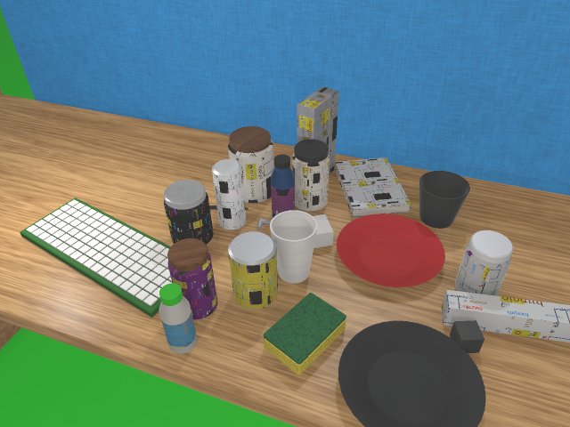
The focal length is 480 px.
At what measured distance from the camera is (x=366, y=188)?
99.2 cm

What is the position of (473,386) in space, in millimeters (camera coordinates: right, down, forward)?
(253, 233, 647)

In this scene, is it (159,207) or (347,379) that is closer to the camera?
(347,379)

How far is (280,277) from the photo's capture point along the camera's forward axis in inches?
32.60

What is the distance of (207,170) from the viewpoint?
1.086 meters

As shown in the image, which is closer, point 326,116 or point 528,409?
point 528,409

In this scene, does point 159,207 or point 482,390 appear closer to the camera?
point 482,390

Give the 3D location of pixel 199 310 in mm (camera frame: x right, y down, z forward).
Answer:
(-133, 152, 741)

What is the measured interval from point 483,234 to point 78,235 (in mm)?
711

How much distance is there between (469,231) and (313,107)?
37.8 centimetres

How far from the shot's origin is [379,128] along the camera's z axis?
119.9 centimetres

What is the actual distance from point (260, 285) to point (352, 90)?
626mm

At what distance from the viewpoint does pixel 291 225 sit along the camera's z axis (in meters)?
0.811

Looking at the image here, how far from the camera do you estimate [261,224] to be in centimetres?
92.6

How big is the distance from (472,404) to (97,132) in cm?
105.2

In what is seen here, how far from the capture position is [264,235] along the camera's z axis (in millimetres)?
748

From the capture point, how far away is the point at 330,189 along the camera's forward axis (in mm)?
1023
